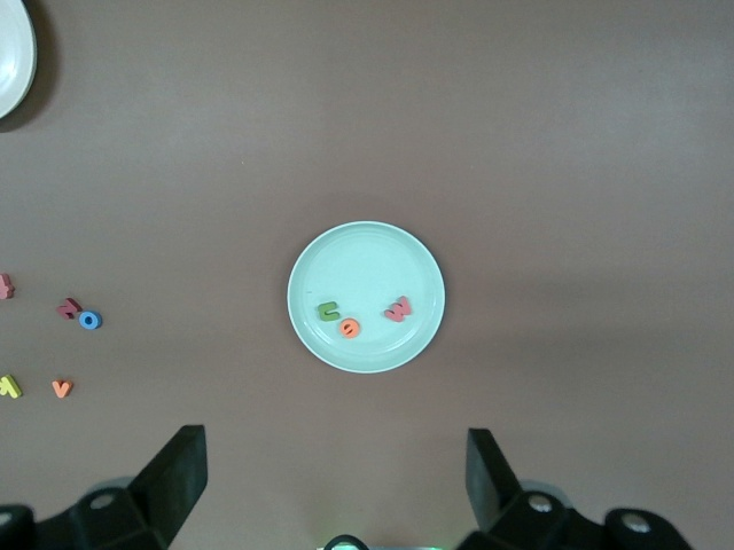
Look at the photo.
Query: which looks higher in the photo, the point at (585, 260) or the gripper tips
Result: the point at (585, 260)
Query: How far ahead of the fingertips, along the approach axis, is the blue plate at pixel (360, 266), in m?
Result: 0.413
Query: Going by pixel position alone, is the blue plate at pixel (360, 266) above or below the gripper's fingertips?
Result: above
